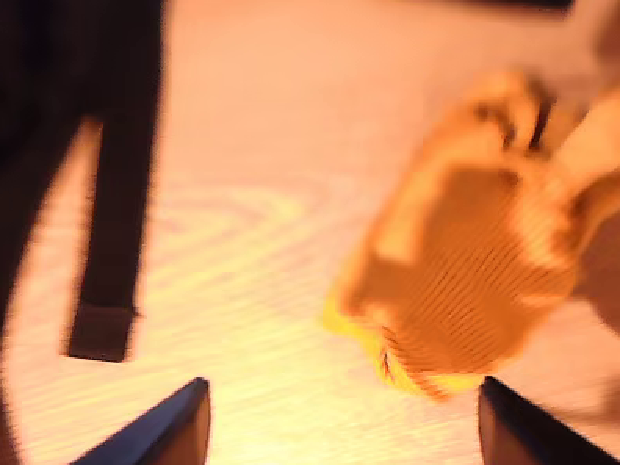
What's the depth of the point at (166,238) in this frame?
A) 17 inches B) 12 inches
B
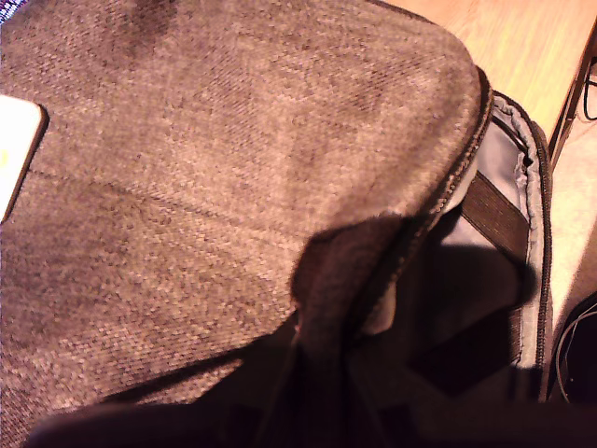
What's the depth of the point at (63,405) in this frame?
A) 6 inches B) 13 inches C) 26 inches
A
